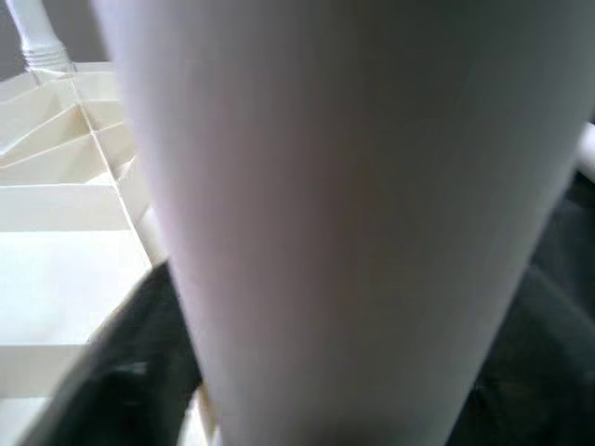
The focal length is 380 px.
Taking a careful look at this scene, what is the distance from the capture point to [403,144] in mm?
40

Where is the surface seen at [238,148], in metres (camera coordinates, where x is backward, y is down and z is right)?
(-0.043, -0.008, -0.007)

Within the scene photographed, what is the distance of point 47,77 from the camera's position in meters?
0.417

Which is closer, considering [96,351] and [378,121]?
[378,121]

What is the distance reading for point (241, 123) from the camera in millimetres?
41

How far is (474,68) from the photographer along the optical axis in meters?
0.037

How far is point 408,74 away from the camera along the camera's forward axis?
3.7cm

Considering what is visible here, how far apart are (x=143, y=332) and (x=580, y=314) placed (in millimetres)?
71

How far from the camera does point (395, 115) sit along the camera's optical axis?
39mm

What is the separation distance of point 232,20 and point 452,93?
2.3 centimetres

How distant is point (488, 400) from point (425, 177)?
48 millimetres

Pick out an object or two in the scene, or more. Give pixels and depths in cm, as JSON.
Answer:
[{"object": "leg", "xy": [353, 205], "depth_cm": 4.4}]

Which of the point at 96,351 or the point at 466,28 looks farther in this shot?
the point at 96,351

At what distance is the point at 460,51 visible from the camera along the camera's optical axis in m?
0.036

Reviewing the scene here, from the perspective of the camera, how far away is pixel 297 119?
0.040 m

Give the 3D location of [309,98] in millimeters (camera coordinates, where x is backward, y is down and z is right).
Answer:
(-39, -12, 1)
